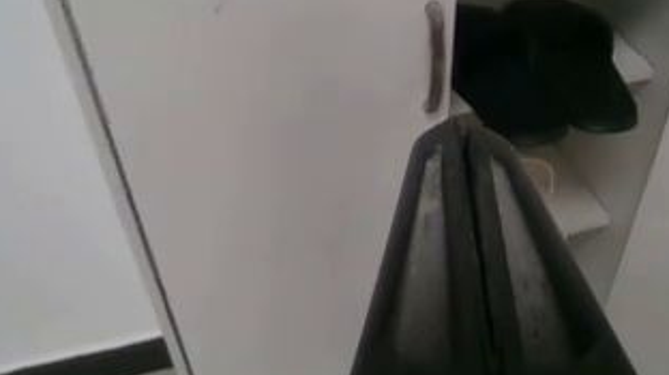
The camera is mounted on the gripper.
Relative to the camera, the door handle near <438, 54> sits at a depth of 20.1 inches.
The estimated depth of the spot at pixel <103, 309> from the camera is 41.6 inches.
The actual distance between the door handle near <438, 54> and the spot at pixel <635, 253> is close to 16.5 inches.
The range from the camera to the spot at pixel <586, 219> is 33.7 inches.
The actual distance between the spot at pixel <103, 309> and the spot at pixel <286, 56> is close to 27.2 inches.
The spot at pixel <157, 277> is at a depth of 23.4 inches.
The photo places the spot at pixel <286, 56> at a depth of 19.4 inches.
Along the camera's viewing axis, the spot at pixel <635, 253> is 30.7 inches out.
